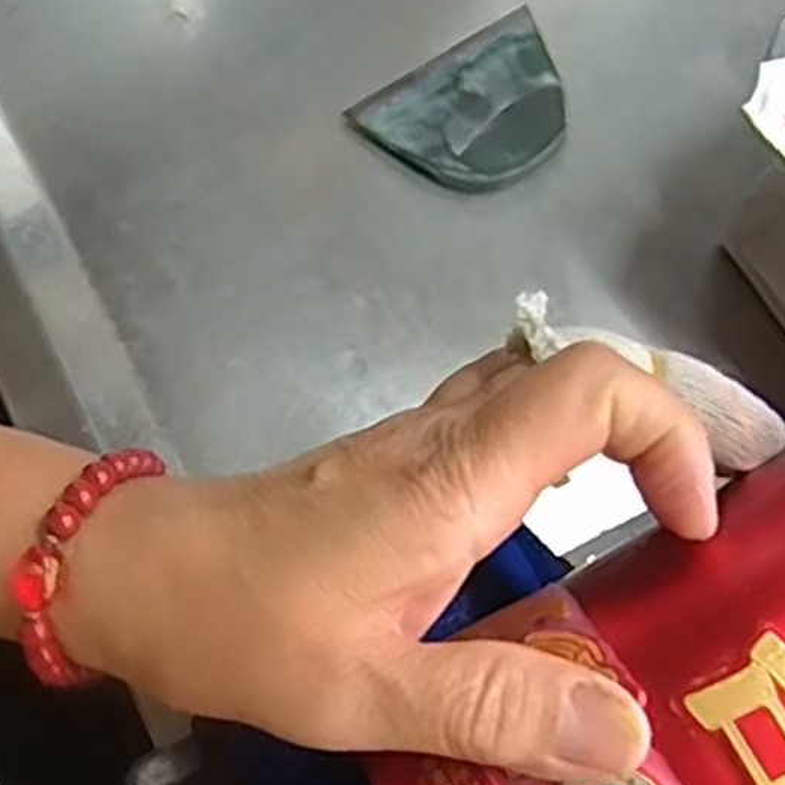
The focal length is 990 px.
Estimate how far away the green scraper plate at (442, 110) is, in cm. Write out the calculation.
Edges: (352, 130), (535, 21)
Actual size ≈ 8.0 cm
Size in the image = √((535 − 352)² + (130 − 21)²) = 213 px
Distance from the camera = focal length × actual size / size in the image = 990 × 8.0 / 213 = 37.2 cm
